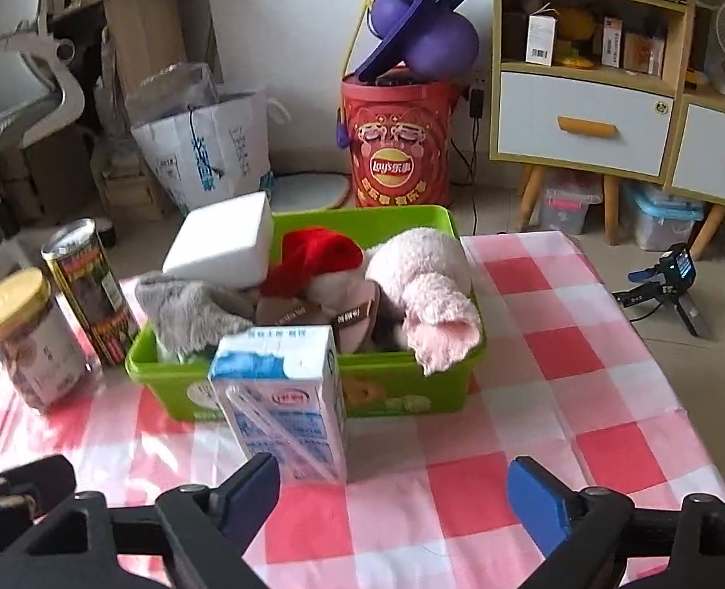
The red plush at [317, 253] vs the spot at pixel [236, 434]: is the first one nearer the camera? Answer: No.
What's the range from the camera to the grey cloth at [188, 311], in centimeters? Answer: The z-distance from the camera to the grey cloth at [188, 311] is 26.9cm.
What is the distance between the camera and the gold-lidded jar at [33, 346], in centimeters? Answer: From the lens, the gold-lidded jar at [33, 346] is about 33.4cm away.
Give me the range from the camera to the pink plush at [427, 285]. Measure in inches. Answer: The pink plush at [427, 285] appears at a camera distance of 10.9in.
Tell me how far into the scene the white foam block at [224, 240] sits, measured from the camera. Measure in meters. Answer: The depth of the white foam block at [224, 240] is 0.316m.
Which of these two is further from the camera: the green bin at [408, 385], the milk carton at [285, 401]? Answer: When the green bin at [408, 385] and the milk carton at [285, 401] are compared by camera distance, the farther is the green bin.
